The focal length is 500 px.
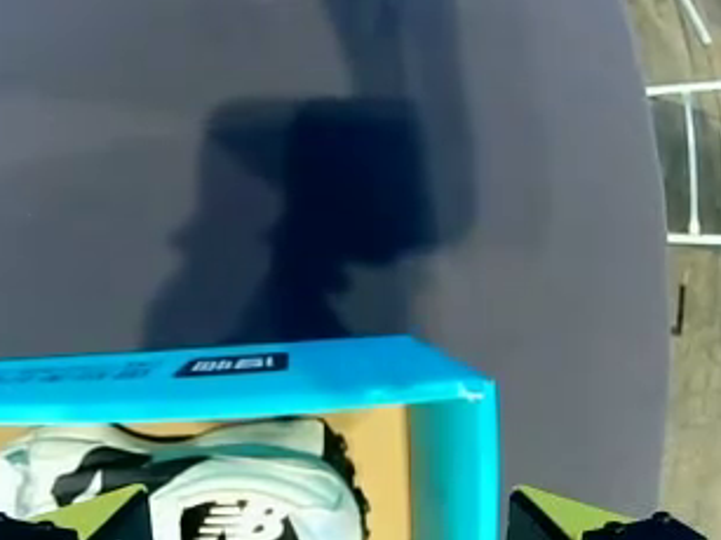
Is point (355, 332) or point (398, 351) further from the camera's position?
point (355, 332)

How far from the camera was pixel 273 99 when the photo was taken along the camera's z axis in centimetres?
32.1

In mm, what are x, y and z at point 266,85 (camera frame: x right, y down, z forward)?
(-63, -127, 321)

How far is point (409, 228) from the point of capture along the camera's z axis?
1.089 feet

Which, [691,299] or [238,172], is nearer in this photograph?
[238,172]

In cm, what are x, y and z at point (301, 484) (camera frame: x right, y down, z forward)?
(-3.0, 11.2, 24.1)

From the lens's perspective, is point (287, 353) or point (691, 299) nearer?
point (287, 353)

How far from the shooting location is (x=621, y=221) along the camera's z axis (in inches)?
14.03

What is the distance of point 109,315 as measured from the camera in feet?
0.995

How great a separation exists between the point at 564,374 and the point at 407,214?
0.168 metres

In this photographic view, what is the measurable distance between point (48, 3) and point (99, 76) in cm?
9.6

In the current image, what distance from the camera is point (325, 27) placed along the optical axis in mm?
327

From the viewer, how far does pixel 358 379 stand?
20.7 centimetres

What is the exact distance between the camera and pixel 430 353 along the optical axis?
0.257m

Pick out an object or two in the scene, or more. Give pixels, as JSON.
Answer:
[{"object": "white shoe", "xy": [186, 520]}]

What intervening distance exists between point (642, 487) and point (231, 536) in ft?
1.134

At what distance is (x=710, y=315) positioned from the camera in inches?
50.12

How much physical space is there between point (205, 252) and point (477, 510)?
0.742ft
